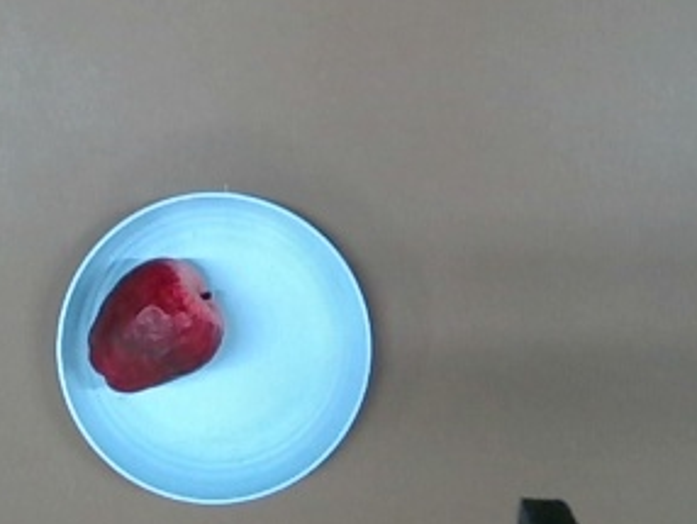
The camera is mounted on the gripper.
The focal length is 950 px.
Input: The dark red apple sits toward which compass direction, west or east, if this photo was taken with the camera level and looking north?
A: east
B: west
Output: B
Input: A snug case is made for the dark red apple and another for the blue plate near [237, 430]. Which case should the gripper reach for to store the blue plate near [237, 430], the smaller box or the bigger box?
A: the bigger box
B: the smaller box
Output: A
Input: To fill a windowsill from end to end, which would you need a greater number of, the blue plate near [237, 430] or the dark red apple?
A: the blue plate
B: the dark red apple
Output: B
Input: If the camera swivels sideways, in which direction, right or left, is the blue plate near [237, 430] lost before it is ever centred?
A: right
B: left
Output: A
